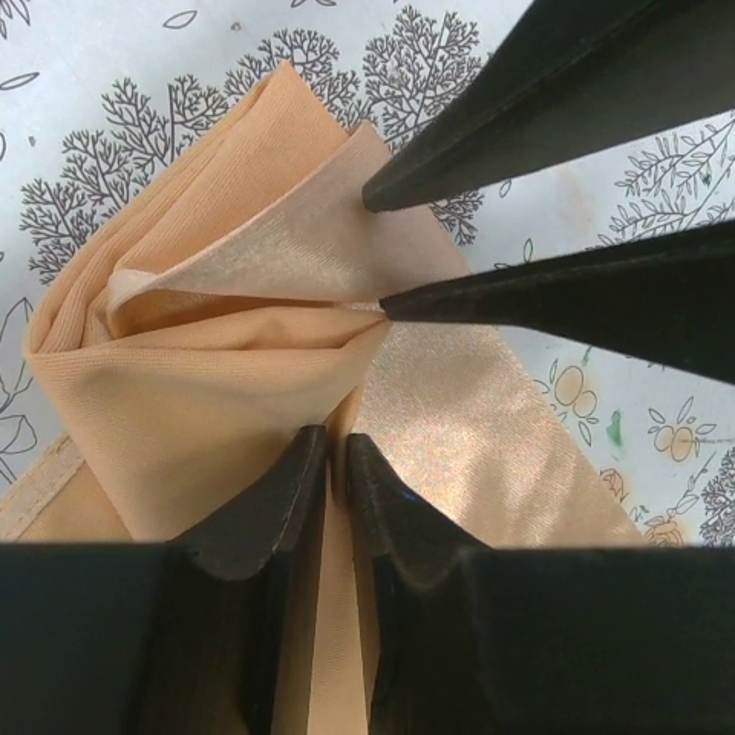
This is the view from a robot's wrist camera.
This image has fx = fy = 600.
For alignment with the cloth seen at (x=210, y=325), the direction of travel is left.
